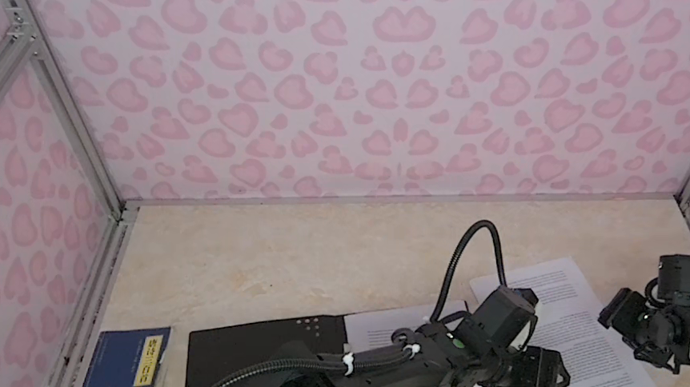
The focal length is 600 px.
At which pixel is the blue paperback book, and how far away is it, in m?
(120, 385), 0.956 m
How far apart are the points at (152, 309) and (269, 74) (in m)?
0.465
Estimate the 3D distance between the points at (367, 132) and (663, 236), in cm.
63.0
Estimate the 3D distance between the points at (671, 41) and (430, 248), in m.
0.544
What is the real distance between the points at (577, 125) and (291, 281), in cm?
61.5
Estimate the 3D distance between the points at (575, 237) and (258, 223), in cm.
63.2
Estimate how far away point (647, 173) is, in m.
1.224
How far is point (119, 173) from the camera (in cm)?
121.0
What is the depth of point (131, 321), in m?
1.055
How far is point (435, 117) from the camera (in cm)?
111.8
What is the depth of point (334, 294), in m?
1.091
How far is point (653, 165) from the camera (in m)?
1.207
